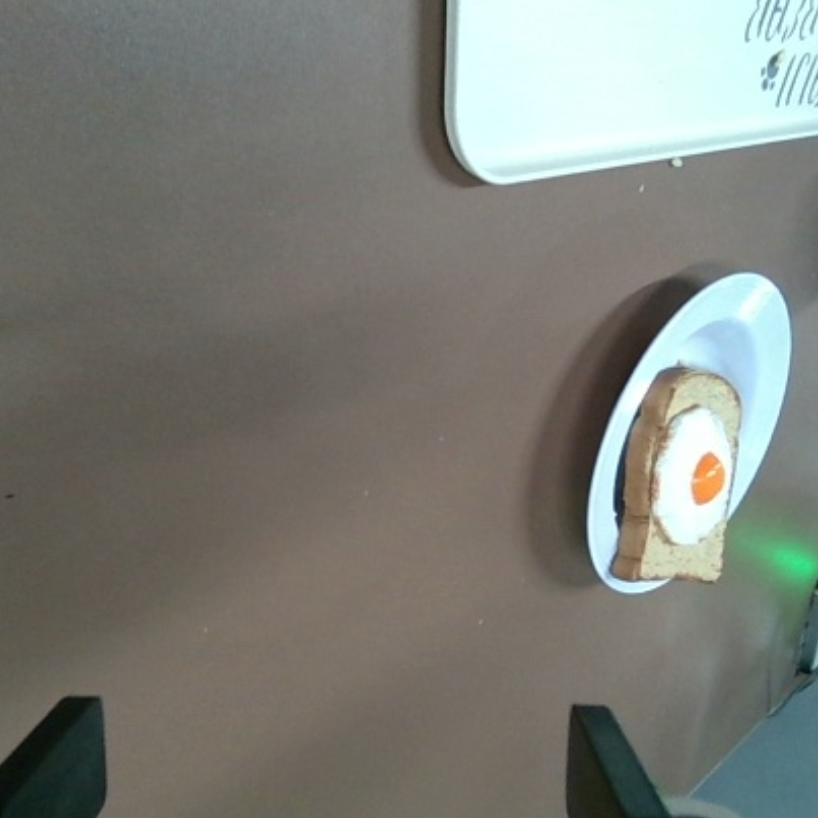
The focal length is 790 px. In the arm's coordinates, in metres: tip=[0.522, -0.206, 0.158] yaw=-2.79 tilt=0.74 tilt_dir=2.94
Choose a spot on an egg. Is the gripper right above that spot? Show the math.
Egg: pixel (695, 461)
Going straight down, the gripper lands at: (74, 472)
Offset right in the image ~ 0.362 m
Offset up in the image ~ -0.101 m
Image right, in the arm's axes = (cos(yaw), sin(yaw)) = (cos(-2.79), sin(-2.79)) = (-0.939, -0.344)
Image up, in the arm's axes = (-sin(yaw), cos(yaw)) = (0.344, -0.939)
Move = offset right * image right + offset up * image up = 0.362 * (-0.939, -0.344) + (-0.101) * (0.344, -0.939) = (-0.375, -0.030) m
Target = tip + move = (0.522, -0.206) + (-0.375, -0.030) = (0.147, -0.236) m
Length of the move = sqrt((-0.375)**2 + (-0.030)**2) = 0.376 m
Lined up (within 0.02 m)? 0.376 >= 0.02, so no
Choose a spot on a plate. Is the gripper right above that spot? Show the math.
Plate: pixel (731, 329)
Going straight down, the gripper lands at: (74, 472)
Offset right in the image ~ 0.412 m
Offset up in the image ~ -0.027 m (as if seen from straight overhead; perspective puts the point's pixel above the landing spot)
Image right, in the arm's axes = (cos(yaw), sin(yaw)) = (cos(-2.79), sin(-2.79)) = (-0.939, -0.344)
Image up, in the arm's axes = (-sin(yaw), cos(yaw)) = (0.344, -0.939)
Move = offset right * image right + offset up * image up = 0.412 * (-0.939, -0.344) + (-0.027) * (0.344, -0.939) = (-0.396, -0.116) m
Target = tip + move = (0.522, -0.206) + (-0.396, -0.116) = (0.126, -0.322) m
Length of the move = sqrt((-0.396)**2 + (-0.116)**2) = 0.413 m
Lined up (within 0.02 m)? 0.413 >= 0.02, so no
